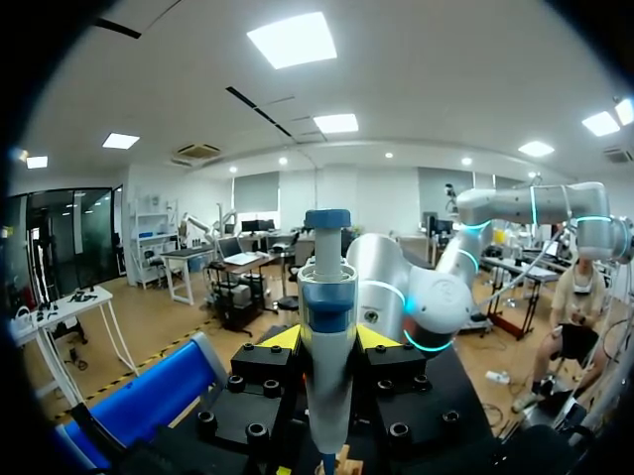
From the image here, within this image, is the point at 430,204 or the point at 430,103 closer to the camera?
the point at 430,103

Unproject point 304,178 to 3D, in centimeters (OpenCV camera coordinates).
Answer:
(-35.2, -159.8, 550.6)

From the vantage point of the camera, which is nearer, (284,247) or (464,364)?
(464,364)

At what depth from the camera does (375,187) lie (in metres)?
5.03

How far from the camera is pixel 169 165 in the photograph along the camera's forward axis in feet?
12.68

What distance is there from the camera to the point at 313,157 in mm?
4435

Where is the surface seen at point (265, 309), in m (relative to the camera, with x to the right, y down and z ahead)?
(-0.680, 0.937, 2.581)

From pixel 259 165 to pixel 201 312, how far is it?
3682 mm

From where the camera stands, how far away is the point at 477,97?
4.759 ft

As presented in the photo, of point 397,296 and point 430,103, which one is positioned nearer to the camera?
point 397,296

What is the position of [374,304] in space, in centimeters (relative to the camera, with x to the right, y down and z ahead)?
(6.9, 8.1, 23.9)

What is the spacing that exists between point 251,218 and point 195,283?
281.4 cm

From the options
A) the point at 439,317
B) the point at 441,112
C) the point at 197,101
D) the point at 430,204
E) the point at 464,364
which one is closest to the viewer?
the point at 439,317

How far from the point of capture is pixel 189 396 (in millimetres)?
176

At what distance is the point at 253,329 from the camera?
2.08m

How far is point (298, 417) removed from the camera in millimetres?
340

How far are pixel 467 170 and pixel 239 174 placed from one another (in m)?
6.22

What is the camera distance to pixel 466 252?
0.41 m

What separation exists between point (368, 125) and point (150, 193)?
14.915ft

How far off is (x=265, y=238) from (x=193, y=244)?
92.91 inches

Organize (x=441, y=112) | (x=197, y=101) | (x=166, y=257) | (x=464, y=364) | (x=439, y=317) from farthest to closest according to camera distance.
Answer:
(x=166, y=257) > (x=441, y=112) > (x=197, y=101) > (x=464, y=364) > (x=439, y=317)

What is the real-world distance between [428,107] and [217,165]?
4297 millimetres

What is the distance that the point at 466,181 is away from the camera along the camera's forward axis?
14.631ft
